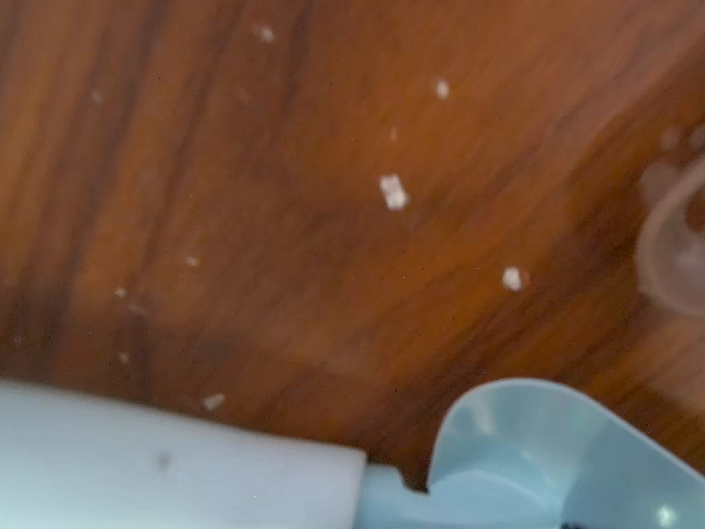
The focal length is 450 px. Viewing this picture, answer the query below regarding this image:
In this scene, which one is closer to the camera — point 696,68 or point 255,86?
point 696,68

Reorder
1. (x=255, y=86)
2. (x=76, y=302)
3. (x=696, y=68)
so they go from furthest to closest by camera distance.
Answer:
(x=76, y=302) > (x=255, y=86) > (x=696, y=68)

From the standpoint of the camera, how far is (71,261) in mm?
100

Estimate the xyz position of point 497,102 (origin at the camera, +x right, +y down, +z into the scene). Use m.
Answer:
(0.024, -0.025, 0.072)

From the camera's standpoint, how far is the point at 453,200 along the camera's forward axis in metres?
0.078

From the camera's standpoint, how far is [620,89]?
0.065 metres

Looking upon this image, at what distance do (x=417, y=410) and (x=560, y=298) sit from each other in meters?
0.036

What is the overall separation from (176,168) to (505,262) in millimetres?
61

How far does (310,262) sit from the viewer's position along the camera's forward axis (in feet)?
0.293

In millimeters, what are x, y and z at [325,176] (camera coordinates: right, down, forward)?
(-4, -14, 83)

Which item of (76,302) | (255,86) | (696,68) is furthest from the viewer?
(76,302)

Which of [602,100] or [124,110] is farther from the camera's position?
[124,110]

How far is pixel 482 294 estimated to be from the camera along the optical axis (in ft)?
0.270

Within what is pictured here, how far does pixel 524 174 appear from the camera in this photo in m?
0.074

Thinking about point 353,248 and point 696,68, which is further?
point 353,248

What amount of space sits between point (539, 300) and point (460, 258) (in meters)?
0.017

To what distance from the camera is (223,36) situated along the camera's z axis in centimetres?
8.1

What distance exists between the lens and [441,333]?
0.087 m

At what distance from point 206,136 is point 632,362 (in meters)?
0.088

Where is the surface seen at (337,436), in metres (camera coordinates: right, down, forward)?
(-0.003, 0.036, 0.100)

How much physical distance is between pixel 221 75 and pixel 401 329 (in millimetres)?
51

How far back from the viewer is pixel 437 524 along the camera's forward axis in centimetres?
7.9
